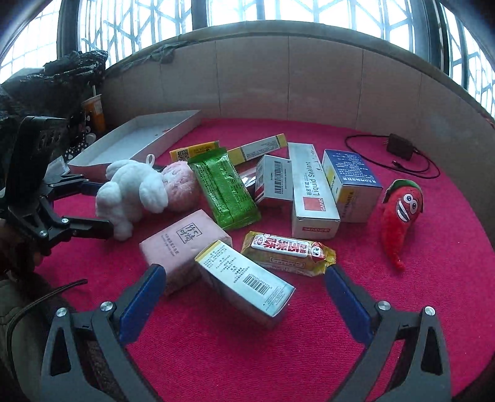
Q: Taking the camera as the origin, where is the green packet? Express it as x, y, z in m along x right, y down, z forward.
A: (-0.013, -0.007, 0.195)
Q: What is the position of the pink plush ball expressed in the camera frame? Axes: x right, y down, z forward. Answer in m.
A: (-0.071, -0.032, 0.200)
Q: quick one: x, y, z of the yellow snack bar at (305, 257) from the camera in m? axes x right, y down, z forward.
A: (0.048, 0.038, 0.143)
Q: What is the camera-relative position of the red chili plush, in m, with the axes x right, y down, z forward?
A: (0.177, -0.011, 0.158)
